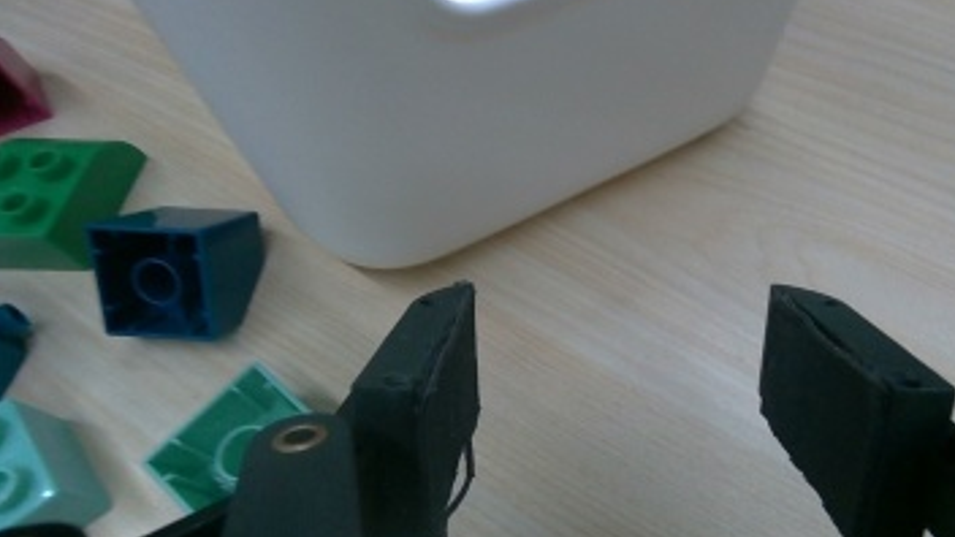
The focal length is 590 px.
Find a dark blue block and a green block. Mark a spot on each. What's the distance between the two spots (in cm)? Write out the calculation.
Dark blue block: at (174, 272), depth ≈ 15.7 cm
Green block: at (47, 199), depth ≈ 17.0 cm
Offset across the image ≈ 5.1 cm
Depth offset = 17.0 - 15.7 = 1.3 cm
Distance = √(offset across the image² + depth offset²) = √(5.1² + 1.3²) = 5.3 cm
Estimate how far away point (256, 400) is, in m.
0.140
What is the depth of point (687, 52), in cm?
16.1
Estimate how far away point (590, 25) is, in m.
0.133
